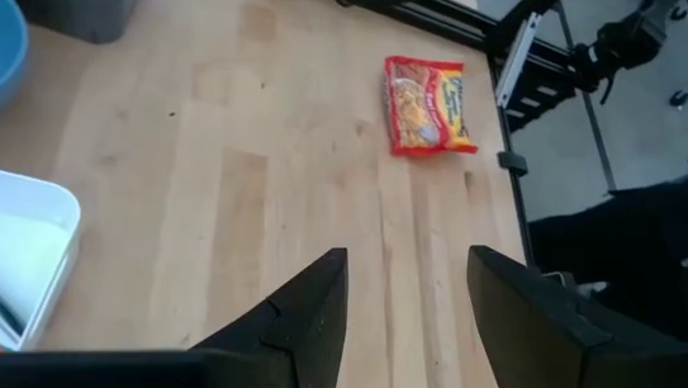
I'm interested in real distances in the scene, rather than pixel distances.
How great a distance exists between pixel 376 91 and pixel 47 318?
1.432 feet

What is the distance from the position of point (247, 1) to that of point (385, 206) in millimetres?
319

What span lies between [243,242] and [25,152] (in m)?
0.203

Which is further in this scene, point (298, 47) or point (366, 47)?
point (366, 47)

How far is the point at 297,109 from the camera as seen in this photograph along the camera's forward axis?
1.652ft

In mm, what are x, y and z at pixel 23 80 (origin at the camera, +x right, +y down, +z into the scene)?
(-296, -105, 392)

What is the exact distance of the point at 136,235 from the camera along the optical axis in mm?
382

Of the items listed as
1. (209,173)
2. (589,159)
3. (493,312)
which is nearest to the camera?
(493,312)

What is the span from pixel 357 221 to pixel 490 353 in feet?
1.278

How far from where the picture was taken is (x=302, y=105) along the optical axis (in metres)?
0.509

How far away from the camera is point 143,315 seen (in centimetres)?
36.1

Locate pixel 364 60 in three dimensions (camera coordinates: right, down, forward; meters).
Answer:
(0.029, -0.191, 0.583)

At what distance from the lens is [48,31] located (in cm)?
41.7

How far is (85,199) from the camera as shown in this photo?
37.6 cm

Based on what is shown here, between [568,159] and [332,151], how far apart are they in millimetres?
2065

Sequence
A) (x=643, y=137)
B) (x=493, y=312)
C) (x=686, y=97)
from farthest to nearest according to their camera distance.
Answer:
(x=686, y=97)
(x=643, y=137)
(x=493, y=312)

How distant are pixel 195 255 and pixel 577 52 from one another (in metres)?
0.803

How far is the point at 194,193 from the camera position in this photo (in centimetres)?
41.7

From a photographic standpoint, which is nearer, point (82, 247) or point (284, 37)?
point (82, 247)

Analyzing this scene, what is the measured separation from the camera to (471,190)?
576 millimetres

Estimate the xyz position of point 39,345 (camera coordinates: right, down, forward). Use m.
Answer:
(-0.233, 0.116, 0.327)

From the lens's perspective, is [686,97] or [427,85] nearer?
[427,85]

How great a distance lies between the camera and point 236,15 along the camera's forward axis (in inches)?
20.39
